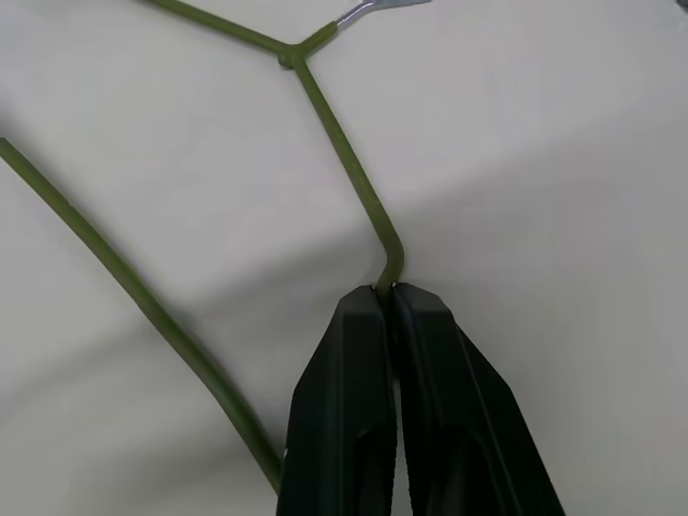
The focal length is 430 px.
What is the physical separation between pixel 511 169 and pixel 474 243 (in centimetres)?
2.3

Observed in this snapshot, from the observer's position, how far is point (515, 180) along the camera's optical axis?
0.363 ft

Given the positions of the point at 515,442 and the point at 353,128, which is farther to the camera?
the point at 353,128

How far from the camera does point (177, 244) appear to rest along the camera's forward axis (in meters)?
0.097

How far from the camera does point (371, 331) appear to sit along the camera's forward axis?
0.240 feet

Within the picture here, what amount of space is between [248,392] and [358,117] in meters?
0.073

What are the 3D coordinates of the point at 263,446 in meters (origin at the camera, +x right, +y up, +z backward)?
(-0.016, -0.040, -0.089)

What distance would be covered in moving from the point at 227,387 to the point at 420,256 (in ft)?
0.181

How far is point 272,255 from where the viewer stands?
9.9cm

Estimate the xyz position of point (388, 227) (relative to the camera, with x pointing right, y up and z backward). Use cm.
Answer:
(1.2, 0.8, -10.5)

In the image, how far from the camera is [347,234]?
10.3 cm

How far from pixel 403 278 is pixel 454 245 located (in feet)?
0.051

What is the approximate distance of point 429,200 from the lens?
0.106 meters

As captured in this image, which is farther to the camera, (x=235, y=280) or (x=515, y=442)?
(x=235, y=280)

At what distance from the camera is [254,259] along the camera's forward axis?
0.098 metres

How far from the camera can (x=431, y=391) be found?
0.210 feet

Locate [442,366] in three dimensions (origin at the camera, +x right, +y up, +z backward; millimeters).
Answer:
(16, -17, -67)

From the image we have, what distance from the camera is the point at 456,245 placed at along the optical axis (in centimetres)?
10.7

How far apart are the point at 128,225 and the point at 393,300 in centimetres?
6.2

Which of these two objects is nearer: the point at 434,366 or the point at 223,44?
the point at 434,366

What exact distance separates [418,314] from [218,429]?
5.0 cm
